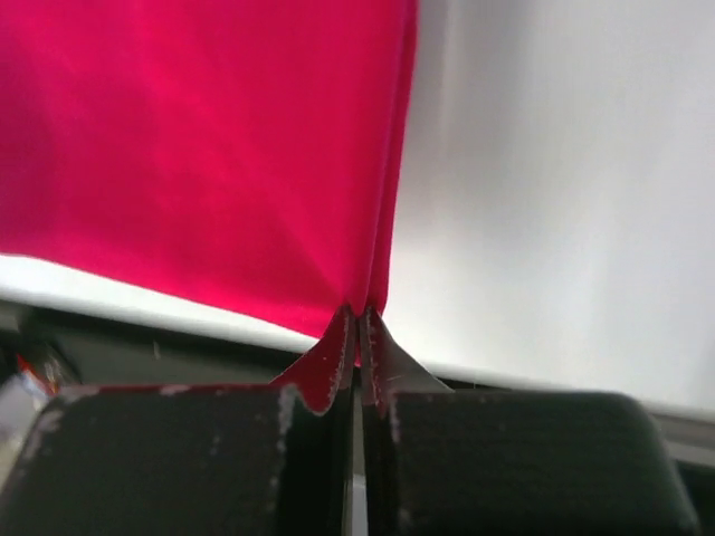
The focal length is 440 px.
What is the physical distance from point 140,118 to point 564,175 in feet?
0.613

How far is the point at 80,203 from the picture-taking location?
0.235 meters

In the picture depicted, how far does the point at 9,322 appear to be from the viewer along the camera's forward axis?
41.9 centimetres

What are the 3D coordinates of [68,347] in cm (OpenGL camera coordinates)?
(-28.0, -7.3, -41.1)

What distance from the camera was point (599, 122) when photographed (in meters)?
0.140

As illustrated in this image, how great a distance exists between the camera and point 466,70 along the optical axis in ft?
0.470

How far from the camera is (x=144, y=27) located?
0.175 m

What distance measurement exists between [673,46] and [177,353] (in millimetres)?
348

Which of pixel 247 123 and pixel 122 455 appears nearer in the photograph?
pixel 122 455

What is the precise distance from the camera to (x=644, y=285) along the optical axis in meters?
0.171

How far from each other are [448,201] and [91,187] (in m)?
0.189

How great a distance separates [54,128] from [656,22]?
0.259m

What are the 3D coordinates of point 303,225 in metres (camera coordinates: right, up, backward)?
(-0.026, 0.020, -0.192)

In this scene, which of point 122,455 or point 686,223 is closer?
point 122,455

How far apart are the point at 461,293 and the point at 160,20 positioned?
0.171m

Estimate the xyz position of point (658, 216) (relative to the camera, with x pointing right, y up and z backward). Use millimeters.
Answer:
(104, 19, -152)

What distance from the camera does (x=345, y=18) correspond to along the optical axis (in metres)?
0.142

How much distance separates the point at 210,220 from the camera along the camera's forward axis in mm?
217

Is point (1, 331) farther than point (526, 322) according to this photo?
Yes

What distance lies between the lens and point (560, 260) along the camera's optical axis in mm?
178

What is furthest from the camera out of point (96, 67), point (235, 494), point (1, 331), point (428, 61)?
point (1, 331)

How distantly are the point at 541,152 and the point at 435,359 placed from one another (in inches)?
5.10

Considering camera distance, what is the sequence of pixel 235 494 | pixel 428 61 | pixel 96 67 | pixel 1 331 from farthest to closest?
pixel 1 331 > pixel 96 67 > pixel 428 61 > pixel 235 494
